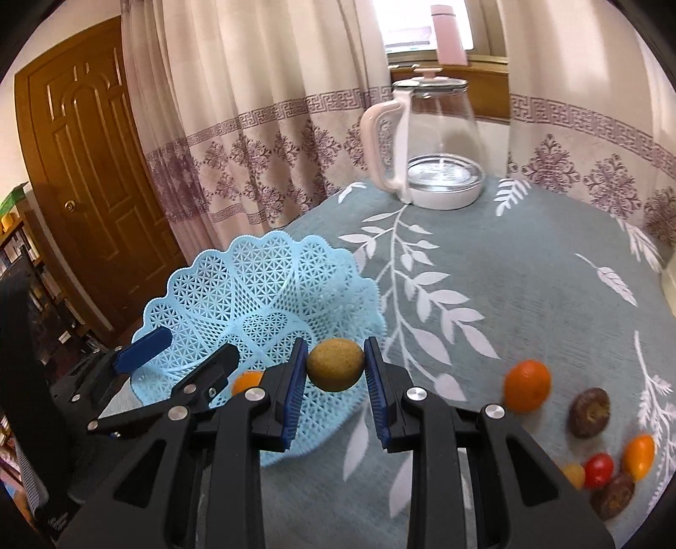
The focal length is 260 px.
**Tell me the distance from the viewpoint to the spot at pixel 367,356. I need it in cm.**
The spot at pixel 367,356 appears at a camera distance of 11.0 centimetres.

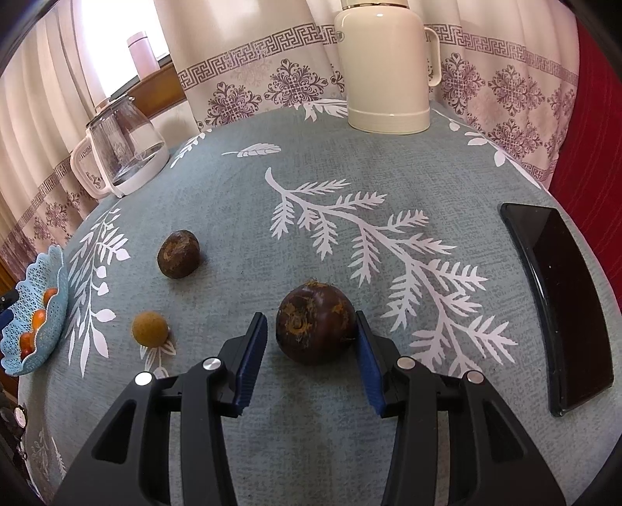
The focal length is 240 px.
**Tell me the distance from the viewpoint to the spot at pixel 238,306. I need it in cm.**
The spot at pixel 238,306 appears at a camera distance of 15.0 centimetres.

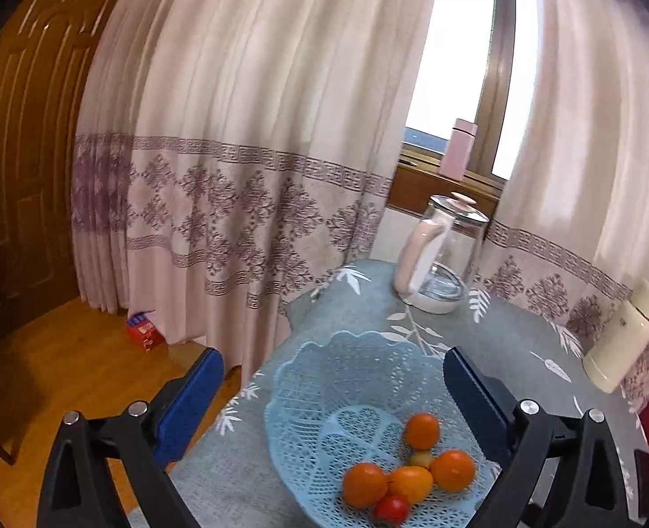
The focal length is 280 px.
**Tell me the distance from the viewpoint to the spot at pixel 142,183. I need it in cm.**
The spot at pixel 142,183 appears at a camera distance of 86.2 centimetres.

